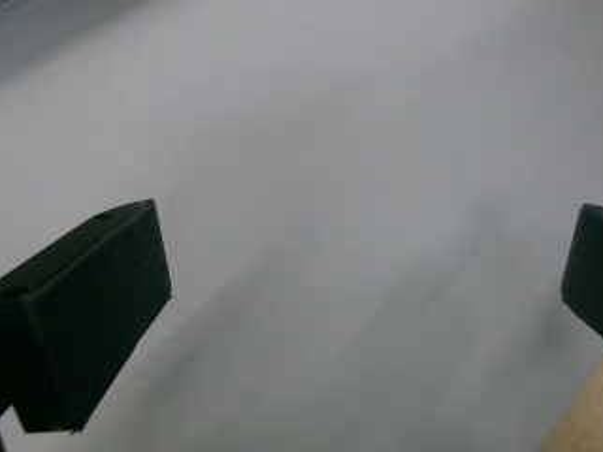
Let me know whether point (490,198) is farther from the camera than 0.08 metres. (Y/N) Y.
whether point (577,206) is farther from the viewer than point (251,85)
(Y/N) N.
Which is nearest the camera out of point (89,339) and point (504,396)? Point (89,339).
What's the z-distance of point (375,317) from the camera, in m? 0.117 metres.
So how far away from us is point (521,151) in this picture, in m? 0.135 metres.
